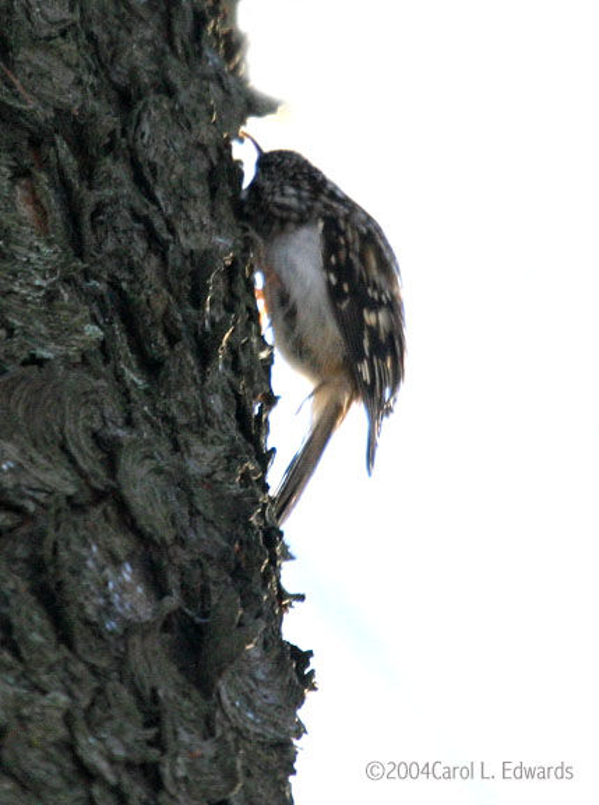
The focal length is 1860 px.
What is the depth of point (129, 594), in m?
0.37
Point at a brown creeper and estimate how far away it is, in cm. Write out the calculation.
Position in the image: (327, 301)
Opposite edges: (299, 155), (369, 471)
Size in the image = √((369 − 299)² + (471 − 155)²) = 324 px
Actual size ≈ 10.5 cm
Depth = focal length × actual size / size in the image = 1860 × 10.5 / 324 = 60.3 cm
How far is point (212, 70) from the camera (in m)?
0.48
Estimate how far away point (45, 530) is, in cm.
36.3
